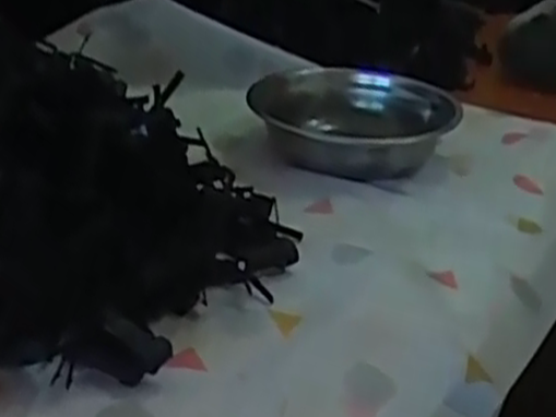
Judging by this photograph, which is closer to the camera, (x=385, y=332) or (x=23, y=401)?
(x=23, y=401)

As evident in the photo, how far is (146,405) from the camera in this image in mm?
497

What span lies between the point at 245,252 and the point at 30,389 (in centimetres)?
19.4

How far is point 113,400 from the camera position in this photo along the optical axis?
499 millimetres

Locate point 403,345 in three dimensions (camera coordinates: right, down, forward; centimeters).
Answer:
(8.2, 8.9, 55.0)

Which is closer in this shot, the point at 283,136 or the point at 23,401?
the point at 23,401

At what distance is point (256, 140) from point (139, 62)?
0.255 m

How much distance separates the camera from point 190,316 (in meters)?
0.588

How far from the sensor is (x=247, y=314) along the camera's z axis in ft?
1.944

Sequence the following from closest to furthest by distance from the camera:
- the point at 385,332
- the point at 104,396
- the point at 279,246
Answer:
the point at 104,396
the point at 385,332
the point at 279,246

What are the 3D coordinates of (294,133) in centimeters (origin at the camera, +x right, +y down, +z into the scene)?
(1.5, -6.8, 77.1)

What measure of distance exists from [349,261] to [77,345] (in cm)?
21.8

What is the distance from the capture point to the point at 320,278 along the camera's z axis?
0.614 m

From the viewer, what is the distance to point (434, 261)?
649 mm

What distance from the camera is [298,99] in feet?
2.847

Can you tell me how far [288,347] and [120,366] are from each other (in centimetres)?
10.5

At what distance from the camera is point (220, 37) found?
985mm

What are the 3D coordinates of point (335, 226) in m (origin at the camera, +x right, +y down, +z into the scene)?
(0.048, 0.015, 0.699)

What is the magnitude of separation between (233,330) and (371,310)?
0.095m

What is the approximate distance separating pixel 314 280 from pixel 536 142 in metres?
0.371

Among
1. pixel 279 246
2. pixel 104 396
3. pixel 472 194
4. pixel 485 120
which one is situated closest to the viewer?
pixel 104 396

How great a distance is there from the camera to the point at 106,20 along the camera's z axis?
39.47 inches

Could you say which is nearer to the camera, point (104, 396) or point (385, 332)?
point (104, 396)
